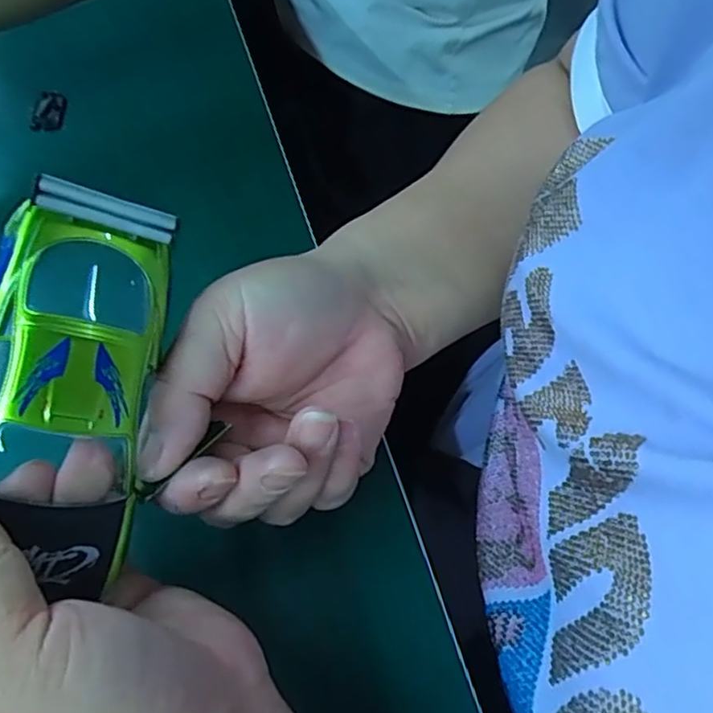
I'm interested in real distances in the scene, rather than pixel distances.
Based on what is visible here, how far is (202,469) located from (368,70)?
0.548 m

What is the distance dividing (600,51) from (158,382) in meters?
0.233

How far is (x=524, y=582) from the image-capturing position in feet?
0.760

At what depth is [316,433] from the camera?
0.206m

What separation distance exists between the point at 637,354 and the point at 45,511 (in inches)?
6.93

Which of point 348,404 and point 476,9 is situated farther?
point 476,9

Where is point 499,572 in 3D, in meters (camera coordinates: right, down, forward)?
(0.054, 0.082, 0.245)

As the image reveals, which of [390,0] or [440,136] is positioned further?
[440,136]

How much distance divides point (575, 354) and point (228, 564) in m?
0.153

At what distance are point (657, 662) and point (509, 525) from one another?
11.1cm

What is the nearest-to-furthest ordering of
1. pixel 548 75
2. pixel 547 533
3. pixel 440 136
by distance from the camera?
pixel 547 533 < pixel 548 75 < pixel 440 136

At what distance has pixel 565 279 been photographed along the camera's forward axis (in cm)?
21.3

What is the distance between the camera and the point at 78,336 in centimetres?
18.9

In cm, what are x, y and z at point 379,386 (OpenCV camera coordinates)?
(0.9, 1.2, 25.0)

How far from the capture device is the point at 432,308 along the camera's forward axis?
273 millimetres

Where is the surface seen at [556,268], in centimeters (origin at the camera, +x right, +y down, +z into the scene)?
(6.8, -3.0, 21.9)

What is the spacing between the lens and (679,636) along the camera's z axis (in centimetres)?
14.7

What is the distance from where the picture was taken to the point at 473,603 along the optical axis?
302 mm

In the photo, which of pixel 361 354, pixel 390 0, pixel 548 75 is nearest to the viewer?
pixel 361 354

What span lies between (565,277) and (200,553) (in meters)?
0.169

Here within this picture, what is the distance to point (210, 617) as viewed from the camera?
0.199 metres

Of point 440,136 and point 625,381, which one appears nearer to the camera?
point 625,381

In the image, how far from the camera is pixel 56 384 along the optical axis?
183 mm
